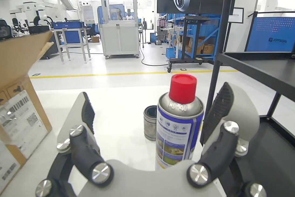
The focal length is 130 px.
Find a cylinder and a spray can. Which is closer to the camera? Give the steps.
Cylinder: pixel (150, 123), depth ≈ 28.2 cm
Spray can: pixel (179, 123), depth ≈ 15.8 cm
Depths: 15.8 < 28.2
Closer: spray can
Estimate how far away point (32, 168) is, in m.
0.246
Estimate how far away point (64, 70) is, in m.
2.557
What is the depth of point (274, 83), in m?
0.265
